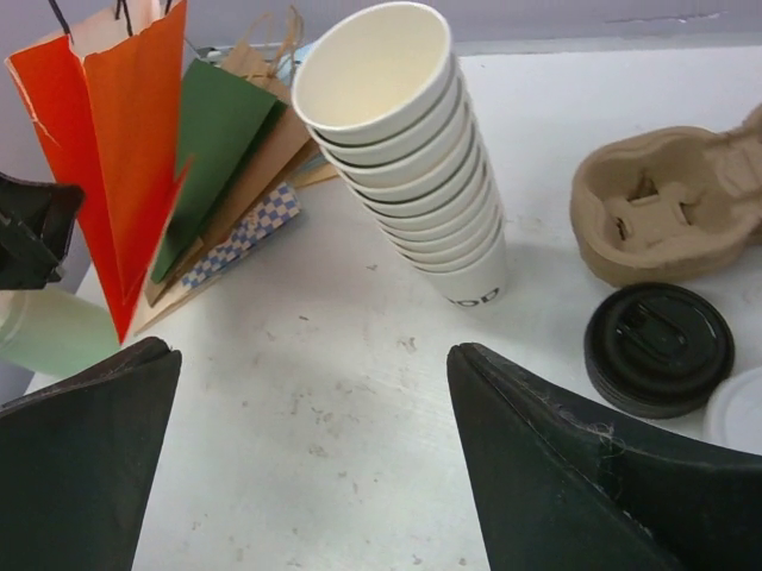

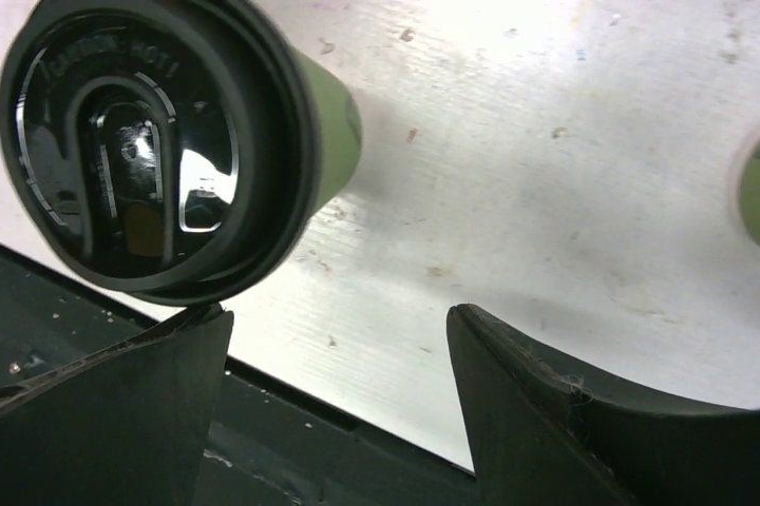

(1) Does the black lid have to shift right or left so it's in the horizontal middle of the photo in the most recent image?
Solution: right
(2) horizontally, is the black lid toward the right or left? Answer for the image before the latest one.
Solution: right
